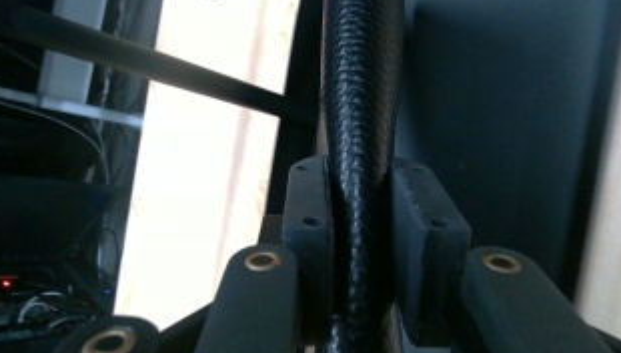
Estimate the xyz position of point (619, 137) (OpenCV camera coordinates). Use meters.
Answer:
(0.119, -0.015, 0.165)

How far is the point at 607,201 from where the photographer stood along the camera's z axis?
16.6 centimetres

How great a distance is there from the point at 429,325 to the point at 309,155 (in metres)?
0.171

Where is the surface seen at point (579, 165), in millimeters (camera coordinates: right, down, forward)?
(109, -4, 173)

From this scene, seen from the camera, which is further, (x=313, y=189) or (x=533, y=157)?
(x=533, y=157)

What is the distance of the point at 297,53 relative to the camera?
0.237 meters

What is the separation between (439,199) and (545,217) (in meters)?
0.118

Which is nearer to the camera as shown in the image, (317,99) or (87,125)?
(317,99)

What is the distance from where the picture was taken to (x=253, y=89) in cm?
20.3

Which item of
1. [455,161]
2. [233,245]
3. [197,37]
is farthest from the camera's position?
[197,37]

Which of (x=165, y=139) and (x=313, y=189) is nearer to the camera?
(x=313, y=189)

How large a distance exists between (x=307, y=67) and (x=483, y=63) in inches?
3.58

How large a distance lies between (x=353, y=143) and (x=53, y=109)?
142.6 cm

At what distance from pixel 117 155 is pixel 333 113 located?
1.583 meters

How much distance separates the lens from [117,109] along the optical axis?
56.00 inches

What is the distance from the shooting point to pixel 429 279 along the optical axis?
79 millimetres

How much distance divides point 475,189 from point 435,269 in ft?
0.439

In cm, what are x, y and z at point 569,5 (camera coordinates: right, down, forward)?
(10.9, -7.2, 17.9)

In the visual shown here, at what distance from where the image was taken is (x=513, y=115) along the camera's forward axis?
0.192 meters

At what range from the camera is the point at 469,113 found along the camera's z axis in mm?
205

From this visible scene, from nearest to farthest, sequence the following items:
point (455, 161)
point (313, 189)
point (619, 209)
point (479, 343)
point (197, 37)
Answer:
point (479, 343) < point (313, 189) < point (619, 209) < point (455, 161) < point (197, 37)

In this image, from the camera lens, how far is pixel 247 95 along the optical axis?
20.1 centimetres

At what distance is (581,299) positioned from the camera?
16.9 centimetres
